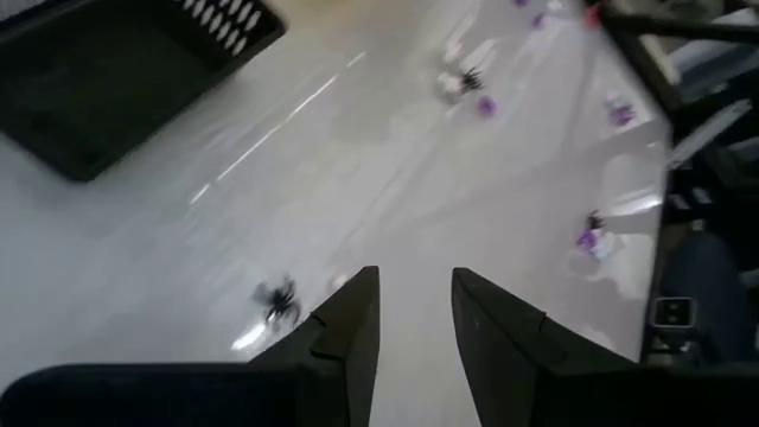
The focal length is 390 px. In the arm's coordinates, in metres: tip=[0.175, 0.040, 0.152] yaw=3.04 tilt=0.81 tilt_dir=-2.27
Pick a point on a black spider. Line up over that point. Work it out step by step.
Black spider: pixel (280, 300)
Spot straight below the gripper: (270, 312)
Gap right in the image: about 0.005 m
Gap up in the image: about 0.008 m
Image right, in the arm's axes = (cos(yaw), sin(yaw)) = (cos(3.04), sin(3.04)) = (-0.995, 0.101)
Image up, in the arm's axes = (-sin(yaw), cos(yaw)) = (-0.101, -0.995)
Move = gap right * image right + gap up * image up = 0.005 * (-0.995, 0.101) + 0.008 * (-0.101, -0.995) = (-0.006, -0.007) m
Target = tip + move = (0.175, 0.040) + (-0.006, -0.007) = (0.169, 0.033) m
Distance to move = sqrt((-0.006)^2 + (-0.007)^2) = 0.009 m
Lined up to begin with (within 0.02 m)? 0.009 < 0.02, so yes
